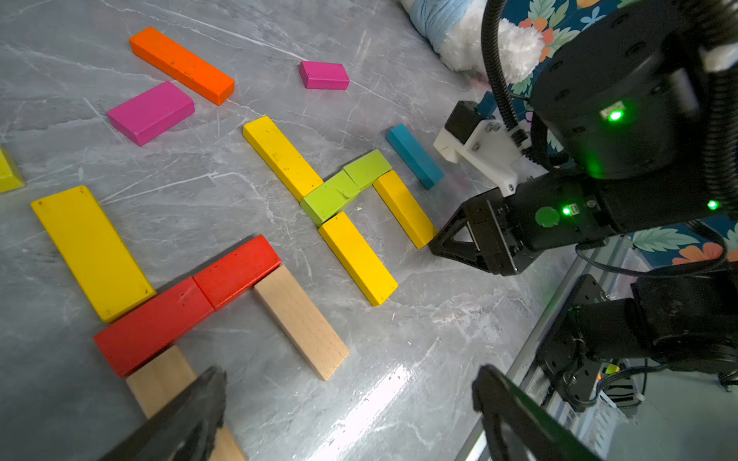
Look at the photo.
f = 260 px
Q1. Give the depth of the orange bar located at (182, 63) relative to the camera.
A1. I'd estimate 10.0 in.

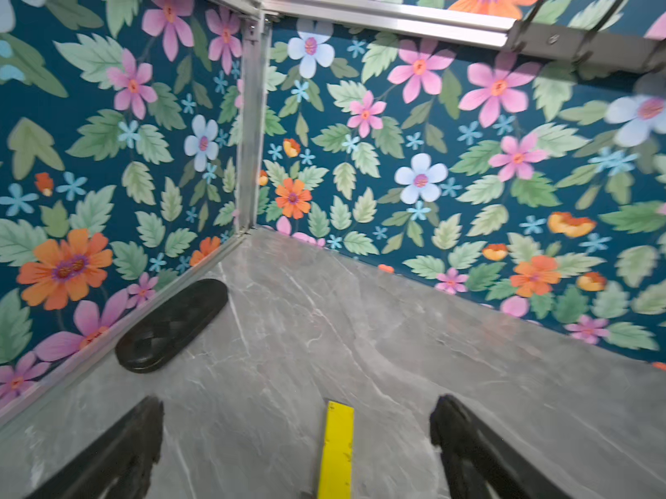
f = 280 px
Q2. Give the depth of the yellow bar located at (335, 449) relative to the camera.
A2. I'd estimate 11.0 in.

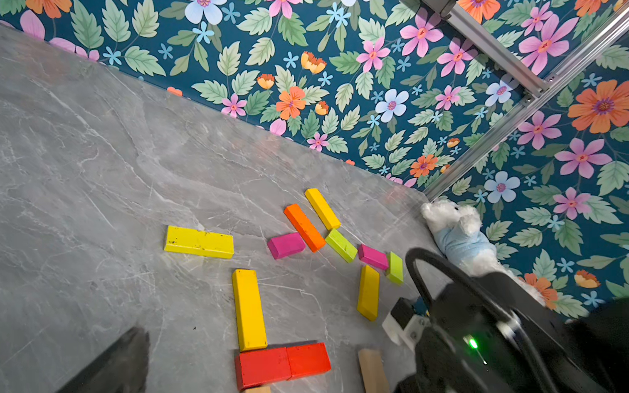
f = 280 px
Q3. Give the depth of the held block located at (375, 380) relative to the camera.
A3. I'd estimate 15.1 in.

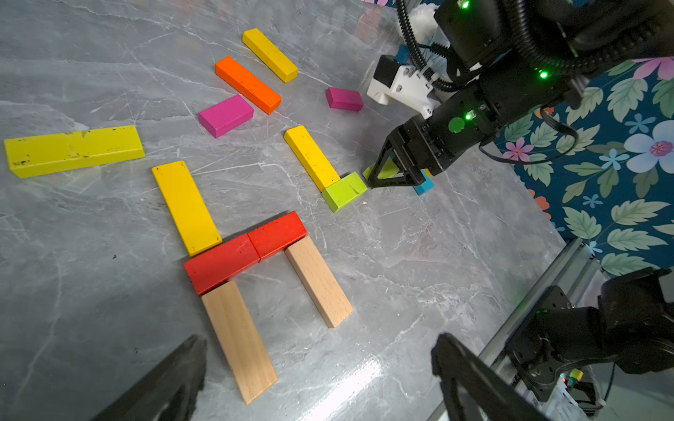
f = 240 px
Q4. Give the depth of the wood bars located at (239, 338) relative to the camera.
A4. I'd estimate 7.9 in.

